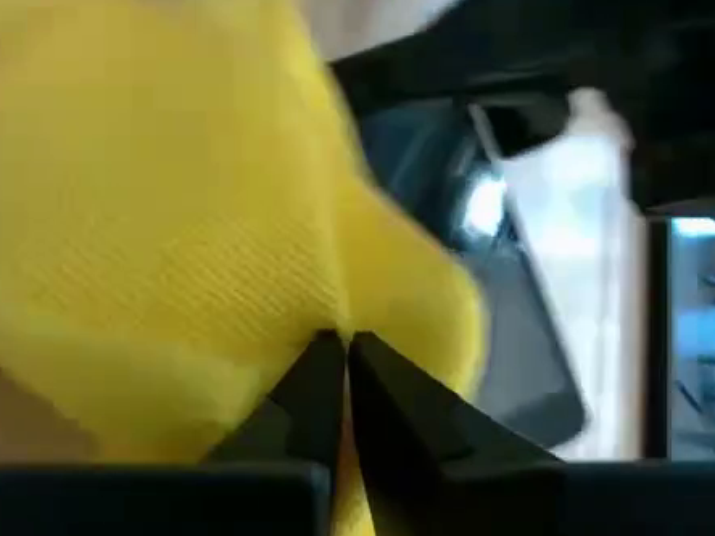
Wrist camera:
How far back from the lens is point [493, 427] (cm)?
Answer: 6.9 cm
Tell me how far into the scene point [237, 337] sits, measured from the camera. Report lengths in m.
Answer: 0.103 m
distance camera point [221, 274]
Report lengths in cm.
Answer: 10.3 cm
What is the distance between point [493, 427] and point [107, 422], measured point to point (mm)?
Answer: 75 mm
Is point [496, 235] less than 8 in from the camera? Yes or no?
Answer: No
